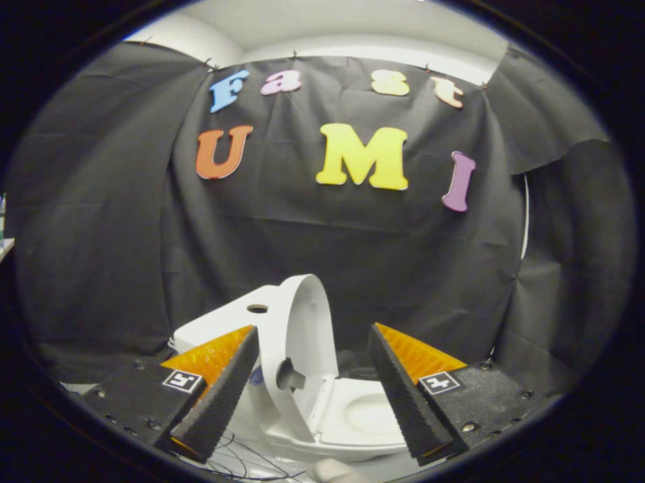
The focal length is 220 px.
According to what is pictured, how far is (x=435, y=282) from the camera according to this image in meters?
0.948

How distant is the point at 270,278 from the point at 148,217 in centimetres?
83.1

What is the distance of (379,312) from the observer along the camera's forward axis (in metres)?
1.011

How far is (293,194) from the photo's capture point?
0.970 meters

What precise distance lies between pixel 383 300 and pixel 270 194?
804mm

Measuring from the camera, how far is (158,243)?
1.024 m

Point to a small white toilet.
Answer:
(265, 334)

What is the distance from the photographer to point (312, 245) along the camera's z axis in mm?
998

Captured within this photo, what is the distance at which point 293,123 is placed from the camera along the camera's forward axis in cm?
91.2

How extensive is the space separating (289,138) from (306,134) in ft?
0.283

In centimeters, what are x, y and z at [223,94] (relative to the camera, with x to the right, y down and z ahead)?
(-58.8, -102.2, 88.5)

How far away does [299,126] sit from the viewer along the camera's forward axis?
908 millimetres

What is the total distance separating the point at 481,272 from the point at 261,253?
42.97 inches

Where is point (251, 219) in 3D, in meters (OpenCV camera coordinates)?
(-0.345, -0.123, 1.015)

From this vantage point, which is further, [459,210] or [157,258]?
[157,258]

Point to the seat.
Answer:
(370, 412)

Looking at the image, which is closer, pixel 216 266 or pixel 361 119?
pixel 361 119

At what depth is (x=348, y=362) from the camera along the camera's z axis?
1.051 meters
